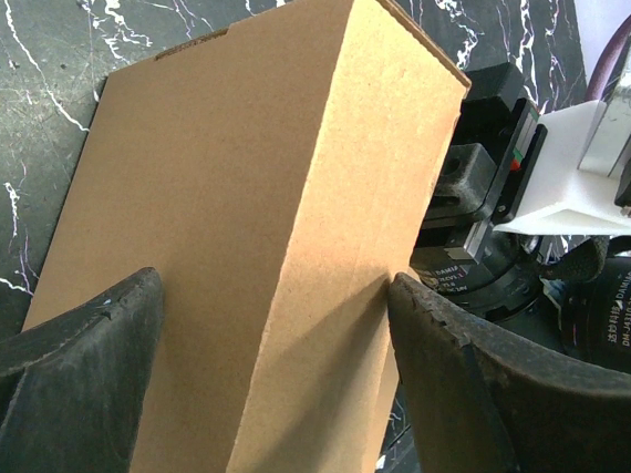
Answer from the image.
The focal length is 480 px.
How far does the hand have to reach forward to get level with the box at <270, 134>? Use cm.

2.0 cm

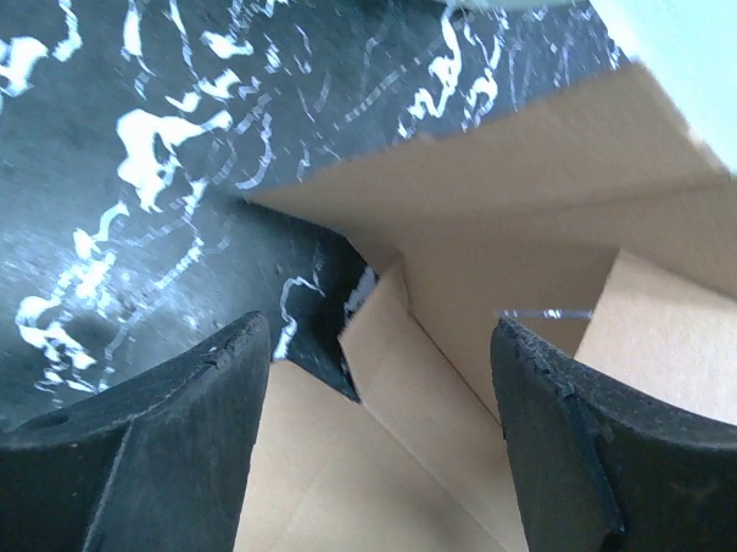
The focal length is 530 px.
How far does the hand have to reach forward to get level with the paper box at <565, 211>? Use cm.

4.6 cm

